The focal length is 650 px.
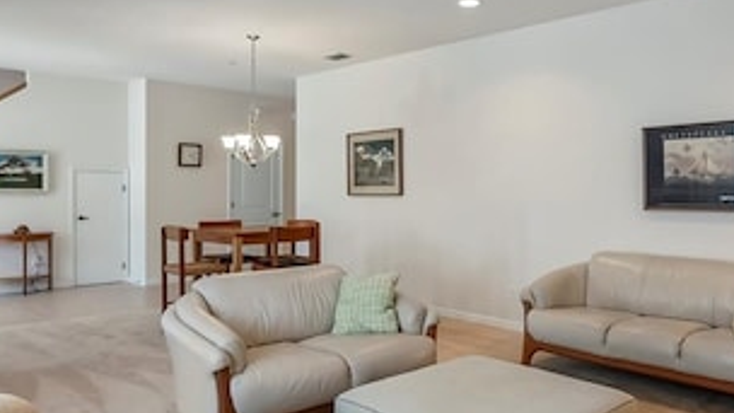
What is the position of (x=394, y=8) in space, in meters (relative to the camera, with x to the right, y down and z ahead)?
(0.25, -1.52, 5.12)

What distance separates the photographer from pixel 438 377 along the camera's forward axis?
2.94 m

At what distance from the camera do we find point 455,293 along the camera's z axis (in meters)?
6.34

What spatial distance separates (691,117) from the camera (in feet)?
14.7

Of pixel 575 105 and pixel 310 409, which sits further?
pixel 575 105

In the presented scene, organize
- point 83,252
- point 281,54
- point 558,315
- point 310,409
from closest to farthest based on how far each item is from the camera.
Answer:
point 310,409 → point 558,315 → point 281,54 → point 83,252

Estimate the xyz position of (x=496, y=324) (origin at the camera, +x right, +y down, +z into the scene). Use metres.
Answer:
(1.23, 1.11, 5.91)

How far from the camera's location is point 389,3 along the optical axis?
4.98 metres

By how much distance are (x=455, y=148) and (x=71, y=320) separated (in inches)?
161

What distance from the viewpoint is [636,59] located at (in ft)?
15.9

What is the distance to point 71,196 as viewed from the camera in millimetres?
8977

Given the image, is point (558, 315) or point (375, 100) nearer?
point (558, 315)

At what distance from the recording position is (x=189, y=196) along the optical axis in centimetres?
936

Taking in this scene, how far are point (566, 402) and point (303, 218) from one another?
6.00 m

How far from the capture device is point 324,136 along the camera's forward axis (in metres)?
7.91

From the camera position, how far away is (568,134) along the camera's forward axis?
5298mm

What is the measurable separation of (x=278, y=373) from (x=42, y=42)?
5075mm

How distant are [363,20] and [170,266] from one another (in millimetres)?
3865

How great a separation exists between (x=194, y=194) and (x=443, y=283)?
4.41 meters

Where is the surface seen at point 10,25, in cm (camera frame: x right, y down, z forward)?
(-303, -154, 611)

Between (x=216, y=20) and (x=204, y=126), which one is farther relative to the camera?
(x=204, y=126)

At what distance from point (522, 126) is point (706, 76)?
5.30 ft

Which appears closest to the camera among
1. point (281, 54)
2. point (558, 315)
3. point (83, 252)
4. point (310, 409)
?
point (310, 409)
